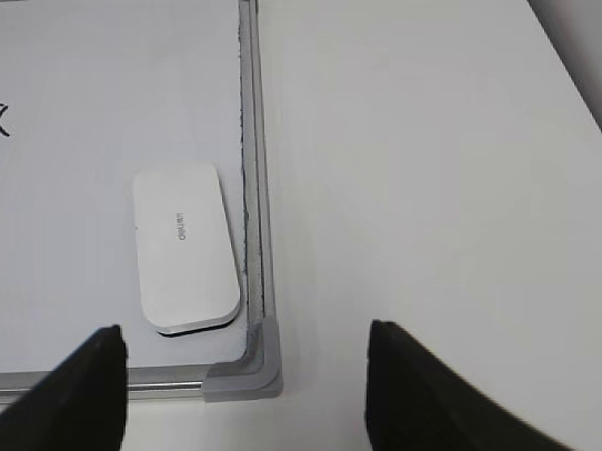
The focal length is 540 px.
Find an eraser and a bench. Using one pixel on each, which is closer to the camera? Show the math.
Eraser: at (186, 246), depth ≈ 37.2 cm
Bench: at (424, 167), depth ≈ 41.9 cm
Depths: 37.2 < 41.9
Answer: eraser
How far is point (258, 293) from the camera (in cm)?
35.5
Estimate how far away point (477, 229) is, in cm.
38.4
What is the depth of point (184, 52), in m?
0.507
